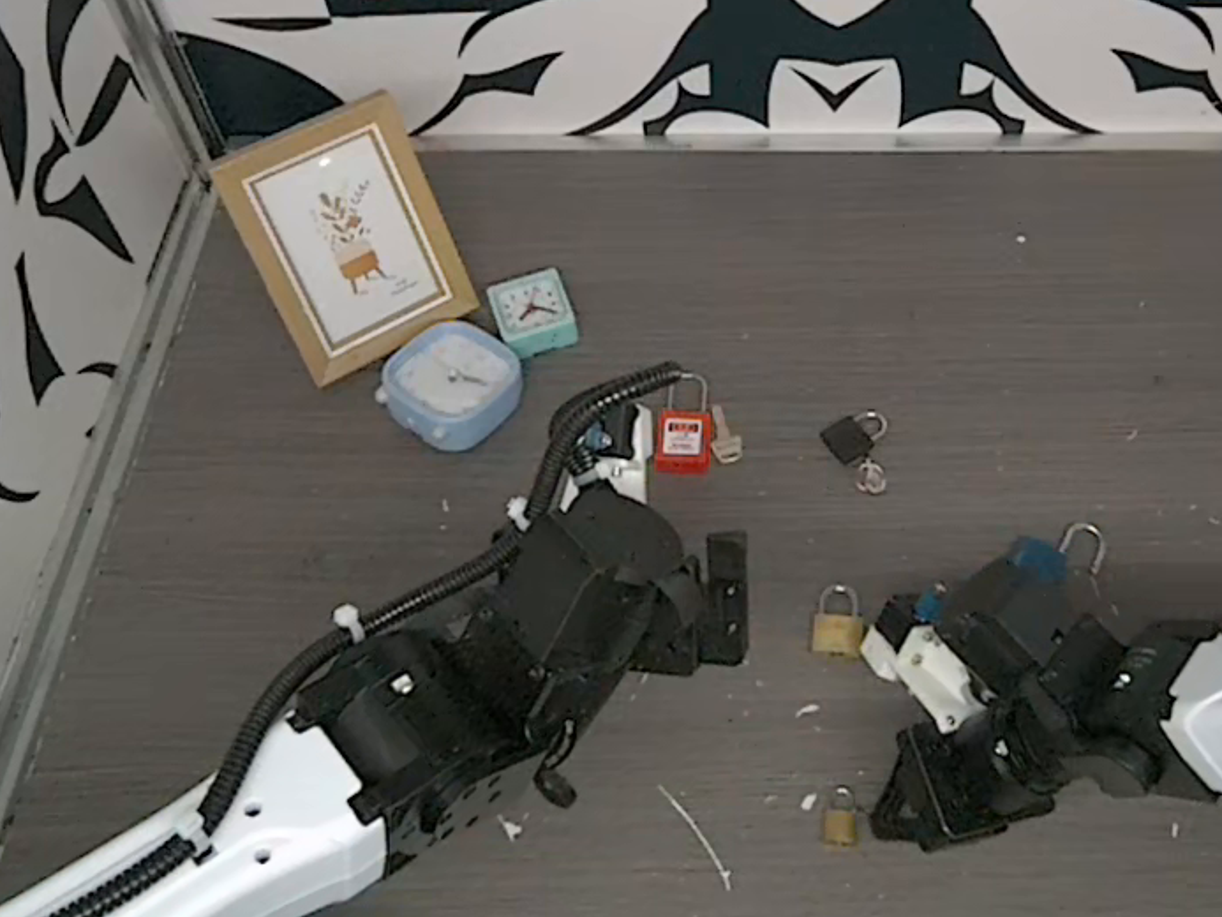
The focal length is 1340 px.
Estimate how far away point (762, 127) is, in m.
1.284
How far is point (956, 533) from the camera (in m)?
0.989
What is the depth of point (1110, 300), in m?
1.128
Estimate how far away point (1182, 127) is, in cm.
128.5
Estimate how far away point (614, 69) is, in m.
1.231
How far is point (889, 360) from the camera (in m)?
1.110
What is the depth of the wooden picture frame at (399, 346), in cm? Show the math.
Edge pixels: (320, 387), (478, 305)
Actual size ≈ 13.8 cm
Size in the image = √((478 - 320)² + (387 - 305)²) = 178 px
Distance = focal length × actual size / size in the image = 1340 × 13.8 / 178 = 103.9 cm
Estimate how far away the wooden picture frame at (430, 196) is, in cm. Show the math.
Edge pixels: (383, 87), (478, 305)
Actual size ≈ 19.0 cm
Size in the image = √((478 - 383)² + (305 - 87)²) = 238 px
Distance = focal length × actual size / size in the image = 1340 × 19.0 / 238 = 107.0 cm
